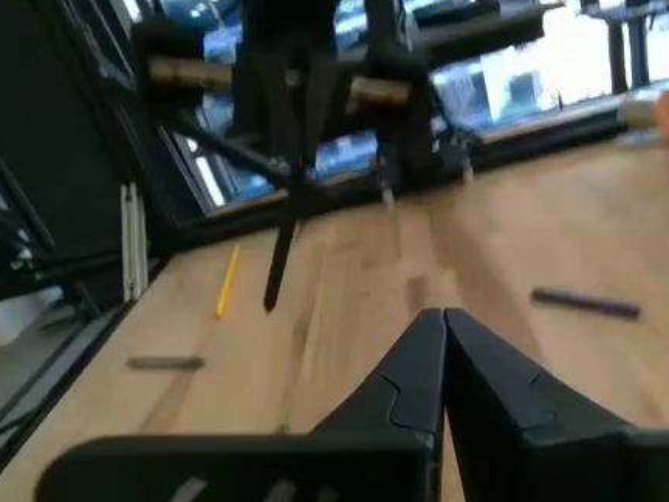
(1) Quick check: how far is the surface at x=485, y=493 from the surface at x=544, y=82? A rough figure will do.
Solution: approximately 143in
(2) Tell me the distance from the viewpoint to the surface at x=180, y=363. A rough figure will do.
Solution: approximately 18in
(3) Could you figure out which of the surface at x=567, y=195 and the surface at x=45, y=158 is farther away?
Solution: the surface at x=45, y=158
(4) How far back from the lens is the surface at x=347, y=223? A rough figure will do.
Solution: approximately 24in
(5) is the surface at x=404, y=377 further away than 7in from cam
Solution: nope
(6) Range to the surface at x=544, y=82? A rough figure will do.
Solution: approximately 126in
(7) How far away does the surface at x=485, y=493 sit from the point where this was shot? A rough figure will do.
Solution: approximately 3in
